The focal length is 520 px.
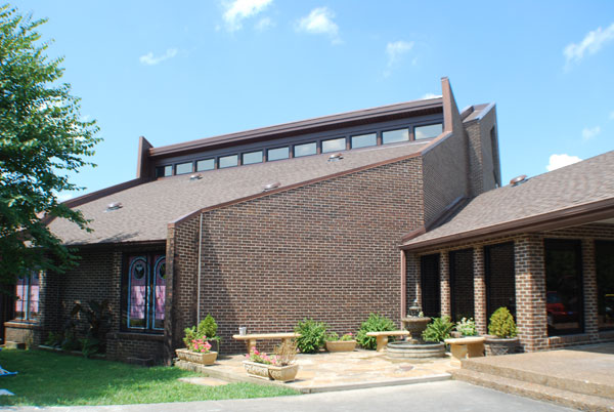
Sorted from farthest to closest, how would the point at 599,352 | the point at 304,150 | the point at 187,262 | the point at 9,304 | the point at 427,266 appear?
1. the point at 304,150
2. the point at 9,304
3. the point at 427,266
4. the point at 187,262
5. the point at 599,352

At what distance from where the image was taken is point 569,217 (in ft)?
32.8

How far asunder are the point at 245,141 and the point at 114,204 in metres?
6.91

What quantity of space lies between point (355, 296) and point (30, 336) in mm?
11137

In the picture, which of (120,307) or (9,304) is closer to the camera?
(120,307)

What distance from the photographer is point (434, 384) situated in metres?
9.60

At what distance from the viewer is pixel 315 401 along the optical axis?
331 inches

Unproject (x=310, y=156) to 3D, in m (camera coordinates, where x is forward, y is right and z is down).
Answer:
(22.80, 0.16, -2.18)

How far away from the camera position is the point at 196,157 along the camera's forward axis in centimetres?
2570

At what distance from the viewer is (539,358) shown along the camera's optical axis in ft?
33.4

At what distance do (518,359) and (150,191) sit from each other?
55.6 feet

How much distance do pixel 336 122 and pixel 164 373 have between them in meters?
13.8

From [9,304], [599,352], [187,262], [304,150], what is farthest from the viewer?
[304,150]

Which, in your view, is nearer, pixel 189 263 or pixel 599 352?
pixel 599 352

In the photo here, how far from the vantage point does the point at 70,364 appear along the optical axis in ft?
45.2

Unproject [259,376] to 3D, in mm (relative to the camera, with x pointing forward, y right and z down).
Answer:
(9930, -911, 3264)

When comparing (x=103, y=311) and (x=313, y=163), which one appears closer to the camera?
(x=103, y=311)

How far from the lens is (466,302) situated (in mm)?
15969

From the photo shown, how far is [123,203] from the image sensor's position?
67.5ft

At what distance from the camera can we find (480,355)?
1176 centimetres

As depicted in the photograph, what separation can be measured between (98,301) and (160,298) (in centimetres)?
324

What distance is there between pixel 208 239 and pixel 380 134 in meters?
10.5

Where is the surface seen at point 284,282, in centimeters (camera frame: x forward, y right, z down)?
(1420, -60, 209)
